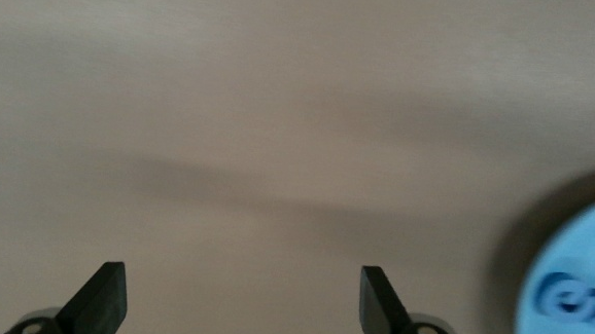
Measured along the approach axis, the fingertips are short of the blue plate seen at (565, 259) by 9.5 centimeters.
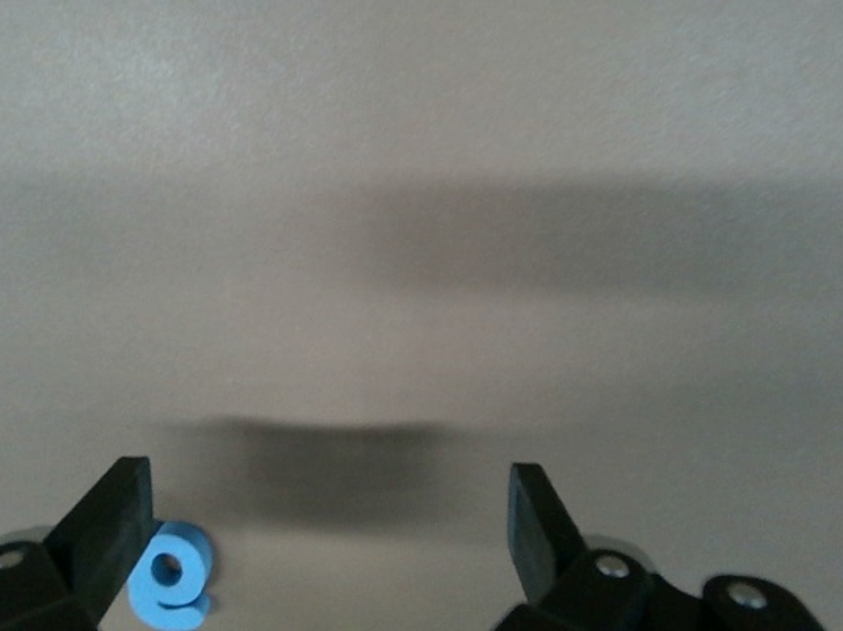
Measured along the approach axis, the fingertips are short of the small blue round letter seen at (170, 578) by 1.9 centimeters.
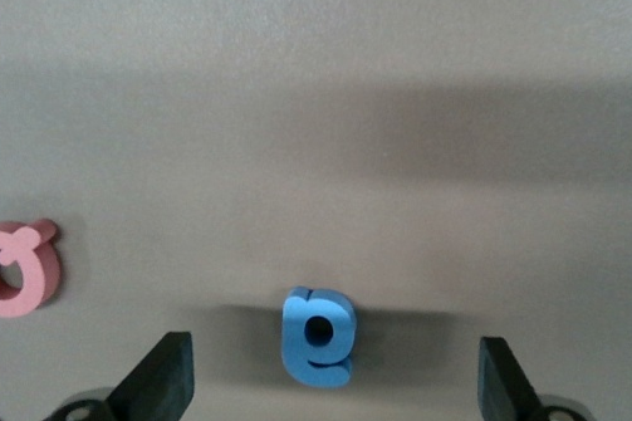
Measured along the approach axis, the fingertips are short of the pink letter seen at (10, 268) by 0.7 centimeters.
